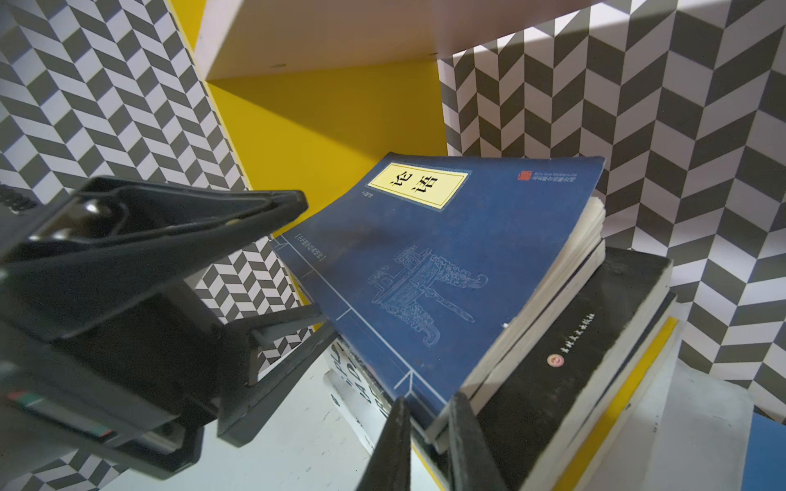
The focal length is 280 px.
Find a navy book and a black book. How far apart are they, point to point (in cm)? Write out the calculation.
Navy book: pixel (447, 255), depth ≈ 13.8 cm
Black book: pixel (569, 340), depth ≈ 12.3 cm
Gap across the image ≈ 6.3 cm
Depth gap = 13.8 − 12.3 = 1.5 cm
Distance = √(gap across the image² + depth gap²) = √(6.3² + 1.5²) = 6.5 cm
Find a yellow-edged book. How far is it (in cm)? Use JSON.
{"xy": [612, 402], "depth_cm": 13.1}
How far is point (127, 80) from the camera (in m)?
0.372
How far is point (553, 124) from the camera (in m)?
0.283
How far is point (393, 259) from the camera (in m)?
0.149
